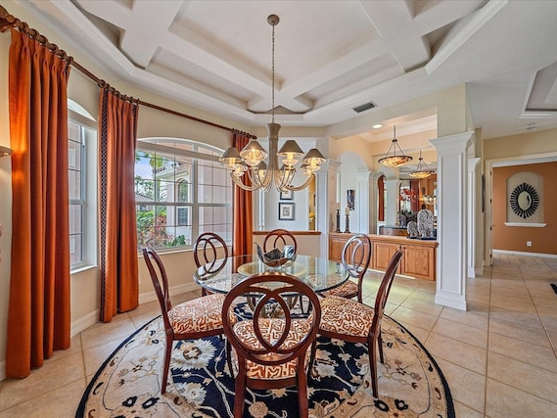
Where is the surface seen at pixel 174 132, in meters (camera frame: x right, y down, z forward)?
(-1.53, -1.13, 3.66)

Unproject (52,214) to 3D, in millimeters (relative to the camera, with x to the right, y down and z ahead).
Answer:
(-1910, 50, 2130)

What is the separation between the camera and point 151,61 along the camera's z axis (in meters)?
3.05

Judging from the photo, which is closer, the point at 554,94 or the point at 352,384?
the point at 352,384

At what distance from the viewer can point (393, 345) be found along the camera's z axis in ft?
7.35

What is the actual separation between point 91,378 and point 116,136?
2383 millimetres

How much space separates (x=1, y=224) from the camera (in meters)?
1.84

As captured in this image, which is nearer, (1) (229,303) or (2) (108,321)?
(1) (229,303)

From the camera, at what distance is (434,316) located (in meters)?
2.84

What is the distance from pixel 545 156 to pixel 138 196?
7.66m

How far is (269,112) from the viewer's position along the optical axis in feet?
14.0

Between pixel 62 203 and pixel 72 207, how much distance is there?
577 millimetres

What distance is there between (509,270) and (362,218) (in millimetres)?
3227

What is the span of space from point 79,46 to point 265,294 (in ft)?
9.89

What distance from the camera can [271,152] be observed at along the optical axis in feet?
8.09

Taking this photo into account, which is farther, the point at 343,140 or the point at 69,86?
the point at 343,140

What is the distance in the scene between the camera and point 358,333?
5.60 feet

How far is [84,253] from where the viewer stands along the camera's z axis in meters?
2.83

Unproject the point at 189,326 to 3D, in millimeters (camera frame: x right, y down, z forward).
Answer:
(-642, 851, 1789)

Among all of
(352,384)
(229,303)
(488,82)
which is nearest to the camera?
(229,303)

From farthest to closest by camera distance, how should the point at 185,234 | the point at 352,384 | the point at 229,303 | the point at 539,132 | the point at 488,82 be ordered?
the point at 539,132
the point at 185,234
the point at 488,82
the point at 352,384
the point at 229,303

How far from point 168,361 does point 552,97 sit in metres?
5.90

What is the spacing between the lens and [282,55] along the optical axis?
2893mm
